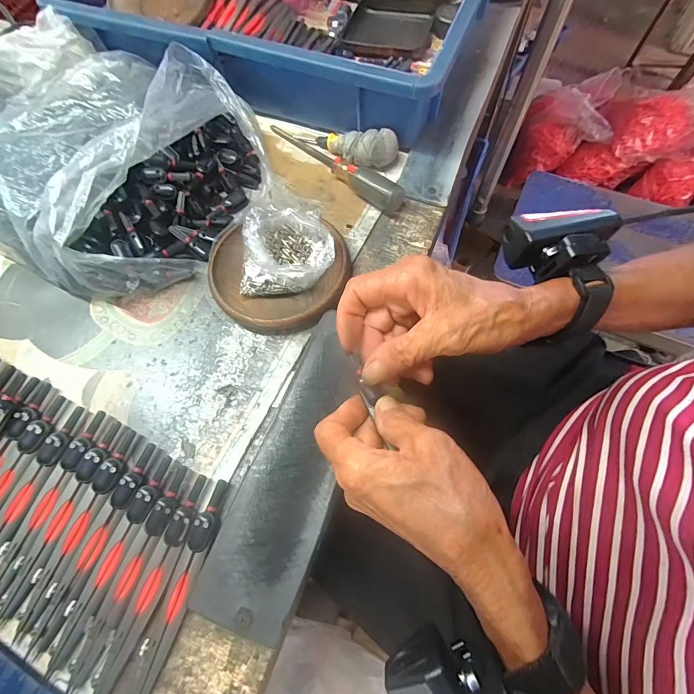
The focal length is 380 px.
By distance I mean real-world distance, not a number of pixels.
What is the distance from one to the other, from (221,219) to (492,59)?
13.98 inches

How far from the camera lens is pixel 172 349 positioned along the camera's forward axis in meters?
0.306

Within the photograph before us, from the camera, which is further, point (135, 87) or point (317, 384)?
point (135, 87)

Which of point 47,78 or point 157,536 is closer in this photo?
point 157,536

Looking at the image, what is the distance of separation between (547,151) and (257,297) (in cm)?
114.3

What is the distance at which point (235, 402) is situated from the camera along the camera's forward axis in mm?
283

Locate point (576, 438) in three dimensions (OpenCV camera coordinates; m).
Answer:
(0.179, 0.072, 0.294)

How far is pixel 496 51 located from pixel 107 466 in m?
0.563

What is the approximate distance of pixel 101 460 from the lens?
0.847 ft

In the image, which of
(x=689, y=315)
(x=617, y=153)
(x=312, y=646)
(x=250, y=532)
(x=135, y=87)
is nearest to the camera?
(x=250, y=532)

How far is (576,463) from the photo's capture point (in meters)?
0.271

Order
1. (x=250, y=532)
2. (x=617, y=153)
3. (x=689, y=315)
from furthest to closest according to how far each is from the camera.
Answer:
(x=617, y=153)
(x=689, y=315)
(x=250, y=532)

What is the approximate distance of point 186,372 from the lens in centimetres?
29.5

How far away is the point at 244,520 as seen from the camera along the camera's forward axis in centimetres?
23.9

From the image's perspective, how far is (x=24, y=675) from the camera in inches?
8.49

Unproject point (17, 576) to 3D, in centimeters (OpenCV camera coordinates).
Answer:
(-20.7, 14.4, 23.6)

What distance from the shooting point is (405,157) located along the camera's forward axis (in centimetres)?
37.8

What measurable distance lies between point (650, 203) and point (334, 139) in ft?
3.538

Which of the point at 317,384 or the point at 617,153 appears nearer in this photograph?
the point at 317,384

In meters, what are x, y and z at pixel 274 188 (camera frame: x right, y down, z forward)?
(-0.071, -0.156, 0.368)

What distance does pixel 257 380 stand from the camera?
0.951 feet

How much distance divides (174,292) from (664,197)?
1268 millimetres

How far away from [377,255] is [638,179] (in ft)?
3.862
